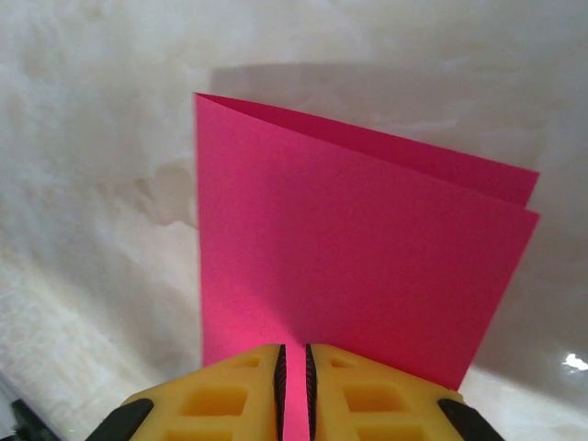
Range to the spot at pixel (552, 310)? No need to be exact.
8 cm
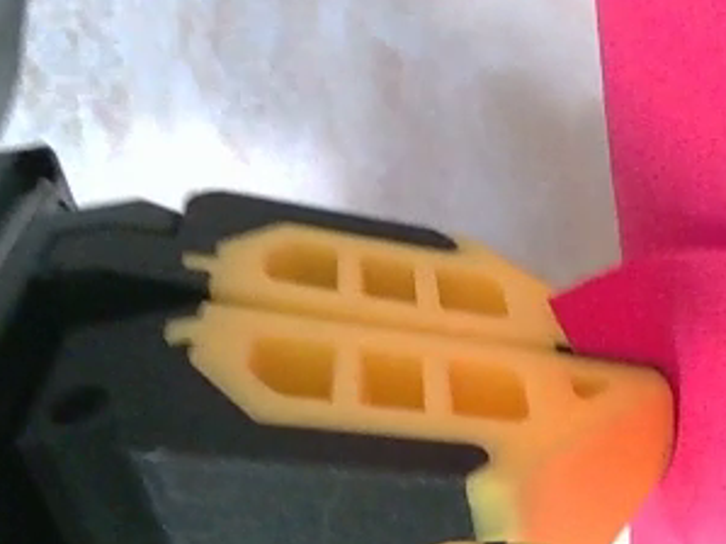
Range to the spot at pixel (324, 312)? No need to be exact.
12 cm
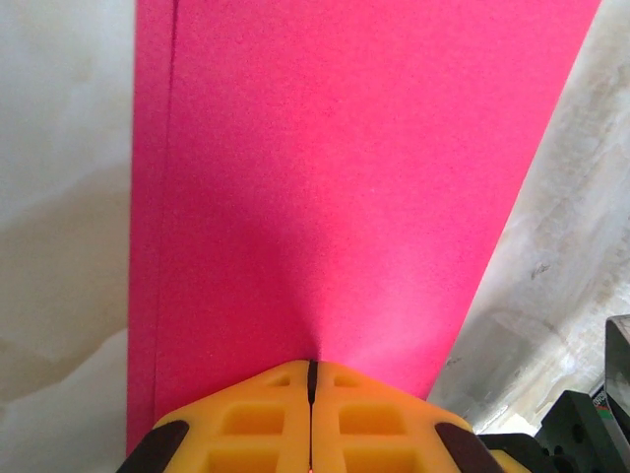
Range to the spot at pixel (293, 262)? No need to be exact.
8 cm
